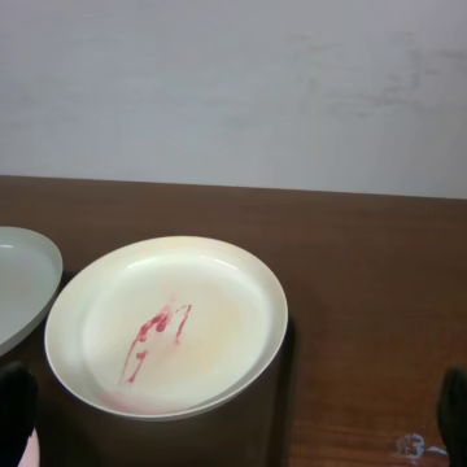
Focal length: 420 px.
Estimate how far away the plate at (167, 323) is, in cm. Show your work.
Physical span ≈ 18.2 cm
Edges: (46, 328), (286, 328)
Apparent span = 286 - 46 = 240 px
Depth = focal length * physical span / apparent span = 420 * 18.2 / 240 = 31.9 cm
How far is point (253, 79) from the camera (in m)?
0.57
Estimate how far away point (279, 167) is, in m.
0.62
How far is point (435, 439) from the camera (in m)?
0.27
